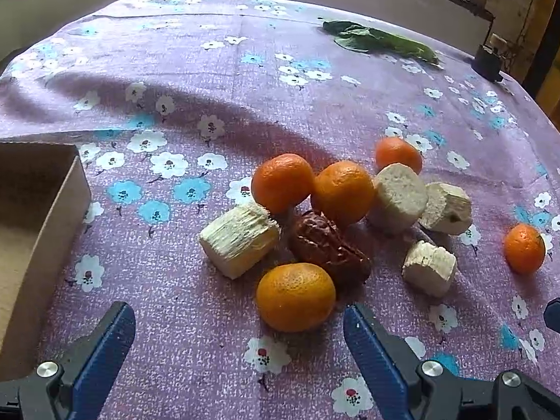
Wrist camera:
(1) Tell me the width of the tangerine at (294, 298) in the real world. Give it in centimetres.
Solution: 3.3 cm
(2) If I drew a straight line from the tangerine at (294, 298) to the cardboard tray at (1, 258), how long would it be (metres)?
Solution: 0.165 m
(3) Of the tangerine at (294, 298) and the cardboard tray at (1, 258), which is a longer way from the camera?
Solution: The cardboard tray
